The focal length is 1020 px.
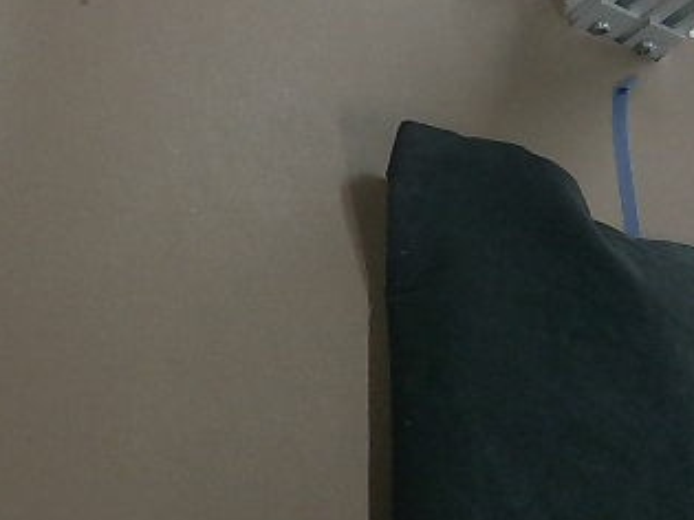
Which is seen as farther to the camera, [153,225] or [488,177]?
[488,177]

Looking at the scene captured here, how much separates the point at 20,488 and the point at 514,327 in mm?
213

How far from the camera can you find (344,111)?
0.437m

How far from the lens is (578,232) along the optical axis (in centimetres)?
46.2

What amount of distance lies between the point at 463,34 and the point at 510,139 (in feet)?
0.189

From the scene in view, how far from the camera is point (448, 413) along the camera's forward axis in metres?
0.399

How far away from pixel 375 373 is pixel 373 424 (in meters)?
0.020

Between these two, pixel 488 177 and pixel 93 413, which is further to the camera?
pixel 488 177

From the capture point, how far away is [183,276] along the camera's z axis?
0.366 m

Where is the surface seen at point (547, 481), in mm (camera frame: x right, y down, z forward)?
(78, 87, 412)

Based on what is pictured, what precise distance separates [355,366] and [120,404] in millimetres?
95

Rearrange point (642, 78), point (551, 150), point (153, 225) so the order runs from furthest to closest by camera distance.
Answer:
point (642, 78) → point (551, 150) → point (153, 225)

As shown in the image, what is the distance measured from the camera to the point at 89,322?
0.340m

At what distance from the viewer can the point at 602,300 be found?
458 mm

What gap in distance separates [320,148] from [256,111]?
0.102 ft

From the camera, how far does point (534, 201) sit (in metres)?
0.457

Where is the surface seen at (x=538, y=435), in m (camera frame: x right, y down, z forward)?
(0.076, 0.070, 0.419)

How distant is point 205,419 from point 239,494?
0.027 meters

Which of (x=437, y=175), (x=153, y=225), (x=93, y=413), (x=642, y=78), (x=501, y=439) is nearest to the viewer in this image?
(x=93, y=413)

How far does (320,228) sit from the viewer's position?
0.407 meters

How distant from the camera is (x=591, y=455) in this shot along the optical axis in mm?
430

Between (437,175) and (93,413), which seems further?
(437,175)

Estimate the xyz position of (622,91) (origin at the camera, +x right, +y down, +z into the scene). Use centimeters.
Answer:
(14.4, -8.9, 54.3)
